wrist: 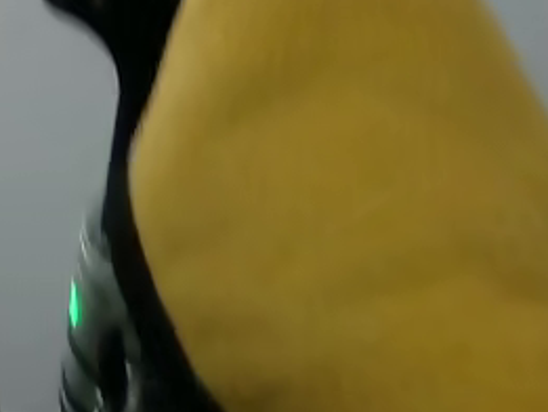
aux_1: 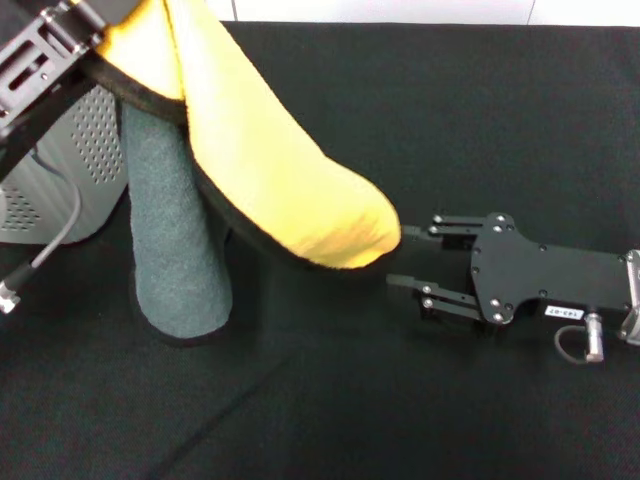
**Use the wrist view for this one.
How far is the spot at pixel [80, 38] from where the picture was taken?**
Approx. 757 millimeters

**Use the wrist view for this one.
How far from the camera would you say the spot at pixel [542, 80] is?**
Approx. 777 millimeters

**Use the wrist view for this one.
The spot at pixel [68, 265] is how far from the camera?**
Approx. 743 millimeters

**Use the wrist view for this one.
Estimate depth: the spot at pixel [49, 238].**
Approx. 745 millimeters

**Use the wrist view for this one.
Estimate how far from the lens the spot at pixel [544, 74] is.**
Approx. 777 millimeters

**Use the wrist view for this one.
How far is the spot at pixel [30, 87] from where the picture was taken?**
Approx. 754 millimeters

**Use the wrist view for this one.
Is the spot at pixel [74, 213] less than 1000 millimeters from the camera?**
Yep

